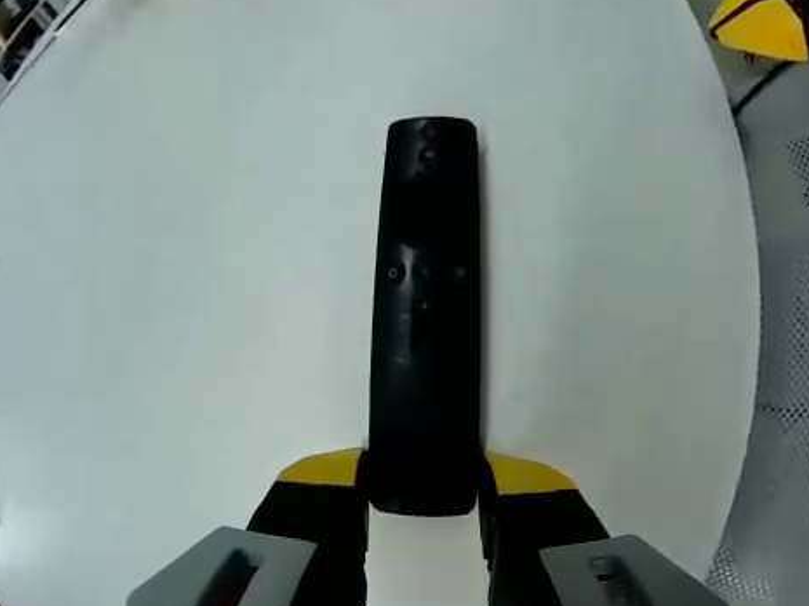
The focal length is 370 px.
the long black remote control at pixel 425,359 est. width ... 3cm
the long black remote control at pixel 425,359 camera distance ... 11cm
